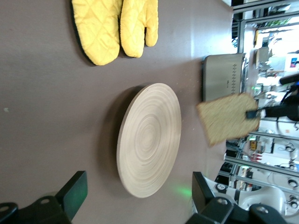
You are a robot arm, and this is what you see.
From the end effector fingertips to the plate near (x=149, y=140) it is 334 mm.
